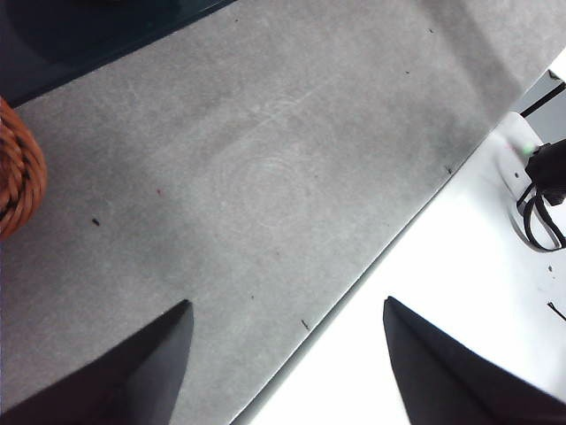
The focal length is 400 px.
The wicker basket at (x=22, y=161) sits 0.15 m from the gripper's fingertips.
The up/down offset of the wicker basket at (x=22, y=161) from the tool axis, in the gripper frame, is 0.03 m up.
